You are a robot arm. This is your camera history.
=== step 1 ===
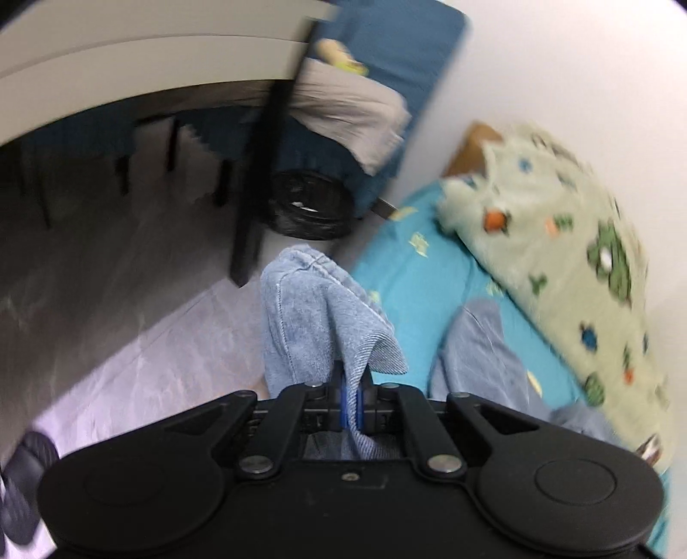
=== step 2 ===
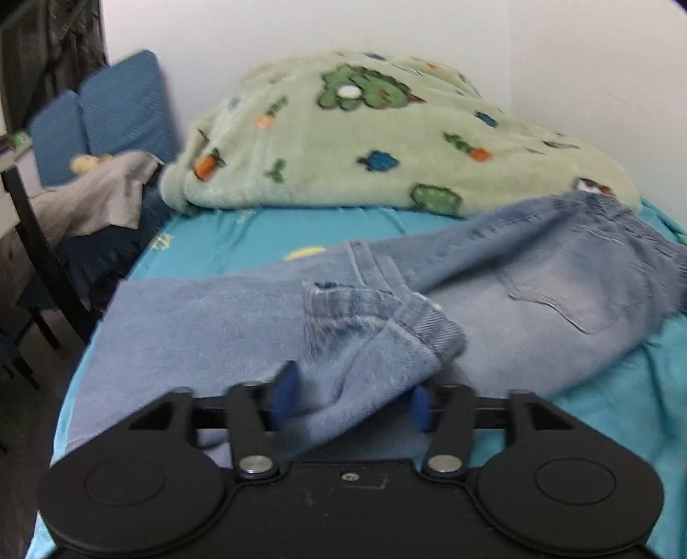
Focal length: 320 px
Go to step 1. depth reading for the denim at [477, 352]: 368mm.
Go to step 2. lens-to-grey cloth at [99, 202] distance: 567mm.
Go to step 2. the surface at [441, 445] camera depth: 66mm.
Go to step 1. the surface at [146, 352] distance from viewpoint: 591mm.
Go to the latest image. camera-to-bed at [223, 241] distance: 424mm.
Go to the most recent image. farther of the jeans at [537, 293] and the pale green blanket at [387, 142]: The pale green blanket.
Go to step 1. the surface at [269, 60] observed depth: 361mm.
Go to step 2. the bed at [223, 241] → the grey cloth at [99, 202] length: 472mm.
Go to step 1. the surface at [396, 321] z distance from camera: 393mm.
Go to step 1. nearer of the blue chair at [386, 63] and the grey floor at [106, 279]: The grey floor.
